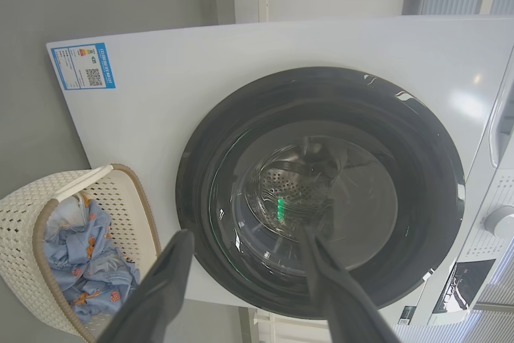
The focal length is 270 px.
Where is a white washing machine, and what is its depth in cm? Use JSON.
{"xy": [370, 130], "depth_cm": 38.4}
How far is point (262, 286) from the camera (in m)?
0.550
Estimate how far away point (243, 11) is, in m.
0.919
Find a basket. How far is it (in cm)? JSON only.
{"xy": [16, 217], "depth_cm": 35.4}
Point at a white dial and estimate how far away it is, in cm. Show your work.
Position in the image: (506, 218)
Edge pixels: (495, 235), (513, 208)
Apparent span = sqrt((513 - 495)**2 + (235 - 208)**2) = 32 px
Physical span ~ 5.0 cm
Distance from the camera = focal length * physical span / apparent span = 270 * 5.0 / 32 = 42.2 cm
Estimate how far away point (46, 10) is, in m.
0.450
